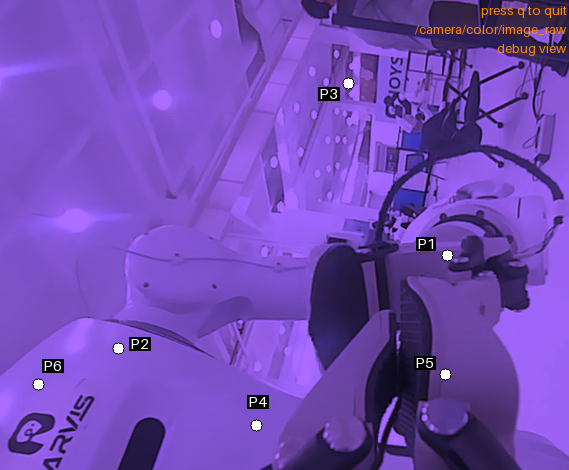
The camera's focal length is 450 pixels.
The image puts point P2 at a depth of 419 mm.
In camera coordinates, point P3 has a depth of 6440 mm.
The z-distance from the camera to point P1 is 216 mm.
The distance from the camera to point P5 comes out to 92 mm.
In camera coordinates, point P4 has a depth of 389 mm.
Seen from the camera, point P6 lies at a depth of 385 mm.
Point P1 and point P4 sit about 259 mm from each other.
